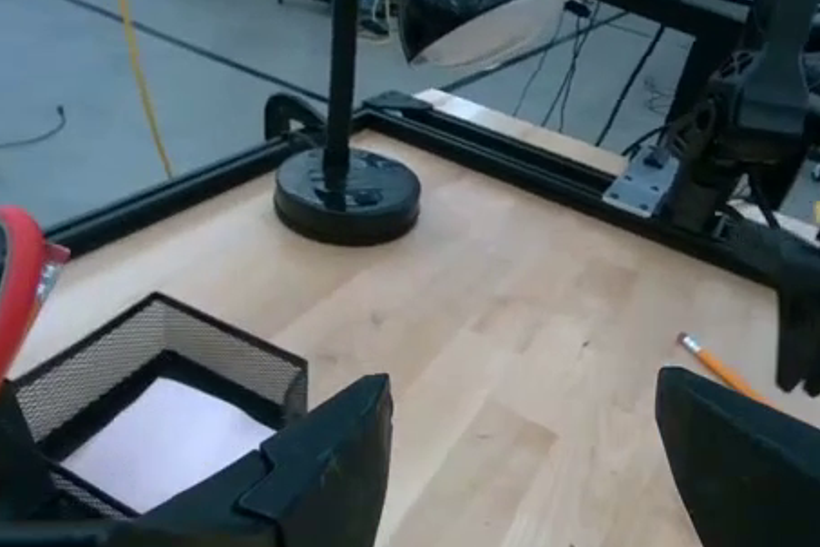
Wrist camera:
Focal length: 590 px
Q: Which side of the image has the organizer seen at x=162, y=343 in it, right or left?
A: Left
Q: A hand reaching in from which edge of the photo is less likely to knock the organizer seen at x=162, y=343, right or left?
A: Right
